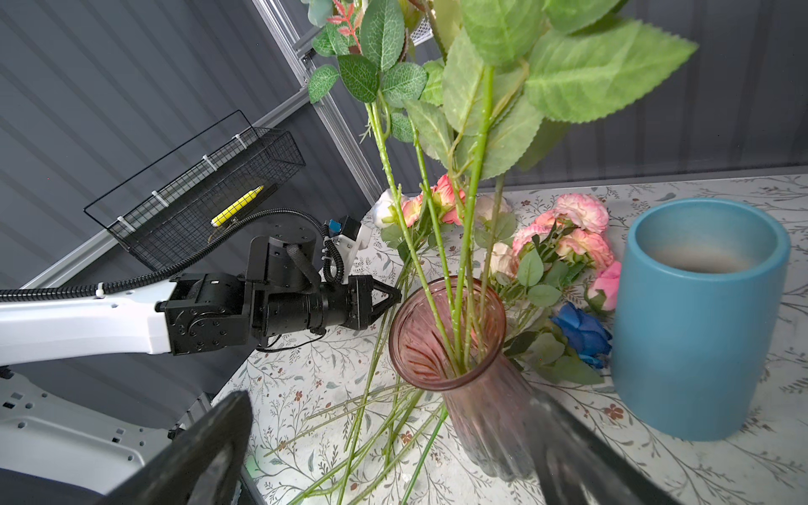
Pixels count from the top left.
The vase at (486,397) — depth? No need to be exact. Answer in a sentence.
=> The distance from the camera to the vase at (486,397) comes out to 24 cm.
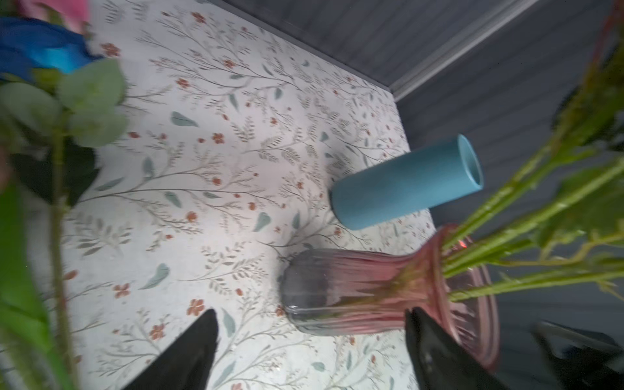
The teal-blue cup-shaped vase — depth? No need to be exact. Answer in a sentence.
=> The distance from the camera to the teal-blue cup-shaped vase comes out to 27 cm.
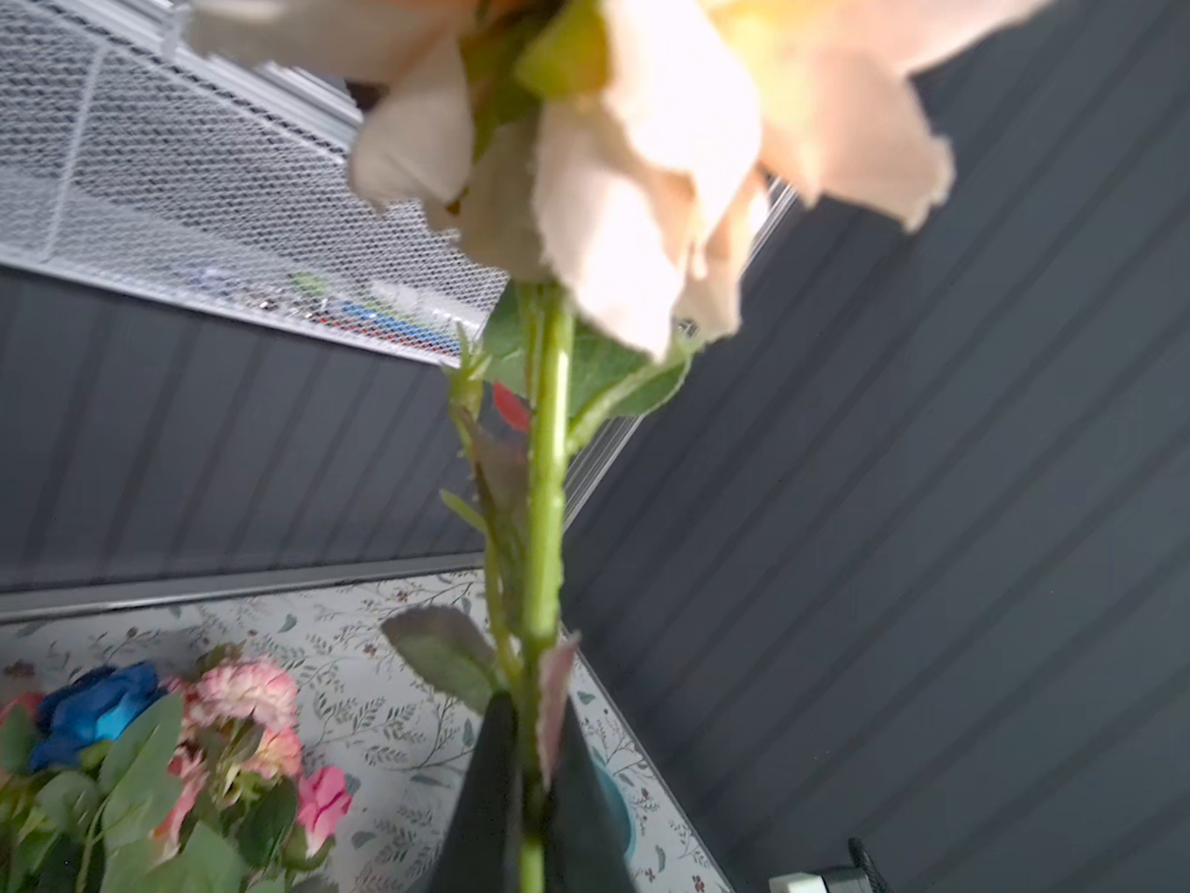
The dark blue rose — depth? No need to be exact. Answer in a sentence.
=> The distance from the camera to the dark blue rose comes out to 34 cm.
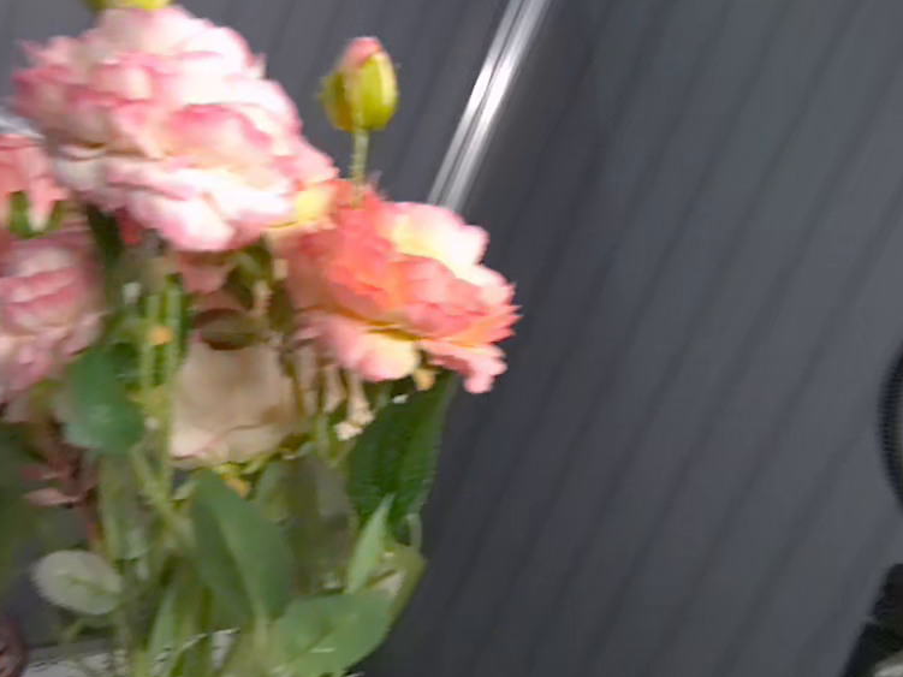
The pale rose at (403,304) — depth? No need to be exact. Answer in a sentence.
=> The distance from the camera to the pale rose at (403,304) comes out to 24 cm.
